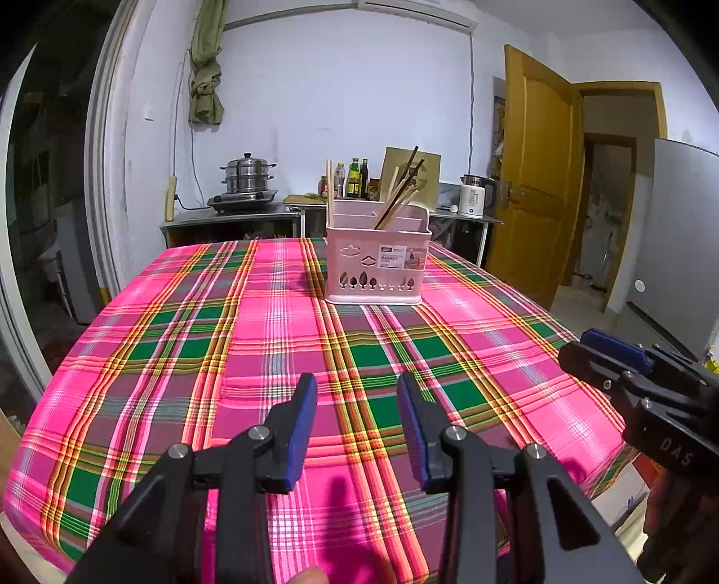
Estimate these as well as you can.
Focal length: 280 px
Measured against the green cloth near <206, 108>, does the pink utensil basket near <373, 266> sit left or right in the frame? right
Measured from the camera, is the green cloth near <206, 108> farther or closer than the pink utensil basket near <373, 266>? farther
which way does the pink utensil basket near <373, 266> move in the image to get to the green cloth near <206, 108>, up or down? up
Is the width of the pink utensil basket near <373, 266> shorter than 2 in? no
